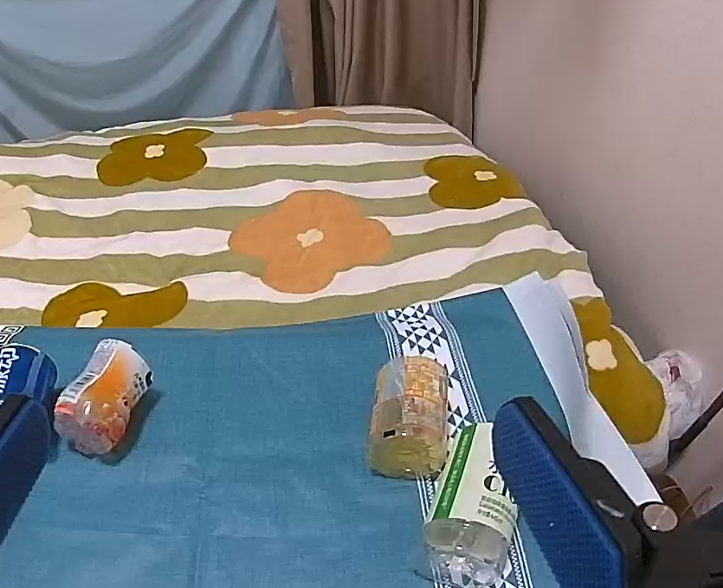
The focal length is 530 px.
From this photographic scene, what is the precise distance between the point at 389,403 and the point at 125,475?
21.3 cm

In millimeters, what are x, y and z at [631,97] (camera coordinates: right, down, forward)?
(522, -347, 860)

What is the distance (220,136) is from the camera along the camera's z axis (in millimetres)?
1170

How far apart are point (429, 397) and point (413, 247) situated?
1.797ft

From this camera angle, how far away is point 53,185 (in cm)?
99.5

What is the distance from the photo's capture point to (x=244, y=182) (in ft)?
3.437

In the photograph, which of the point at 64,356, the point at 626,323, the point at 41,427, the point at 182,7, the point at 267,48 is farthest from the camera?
the point at 267,48

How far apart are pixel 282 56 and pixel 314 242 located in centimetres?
85.6

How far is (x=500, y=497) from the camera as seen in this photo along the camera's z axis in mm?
324

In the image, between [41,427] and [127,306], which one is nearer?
[41,427]

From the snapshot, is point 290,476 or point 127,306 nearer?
point 290,476

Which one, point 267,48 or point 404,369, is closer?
point 404,369

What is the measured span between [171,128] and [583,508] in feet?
4.309

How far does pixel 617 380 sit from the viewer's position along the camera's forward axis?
2.069ft

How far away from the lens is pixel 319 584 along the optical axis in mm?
329

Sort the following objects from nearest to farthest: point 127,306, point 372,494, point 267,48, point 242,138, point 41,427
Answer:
point 41,427 < point 372,494 < point 127,306 < point 242,138 < point 267,48

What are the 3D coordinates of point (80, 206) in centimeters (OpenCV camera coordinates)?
(-56.2, -17.3, 95.9)

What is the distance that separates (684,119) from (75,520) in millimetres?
981

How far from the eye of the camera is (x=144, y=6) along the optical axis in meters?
1.281

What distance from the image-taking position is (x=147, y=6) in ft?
4.211

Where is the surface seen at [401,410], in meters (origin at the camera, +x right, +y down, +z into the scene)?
(0.030, 0.084, 0.378)

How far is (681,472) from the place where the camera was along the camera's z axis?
0.824m

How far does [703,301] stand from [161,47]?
150.8 cm
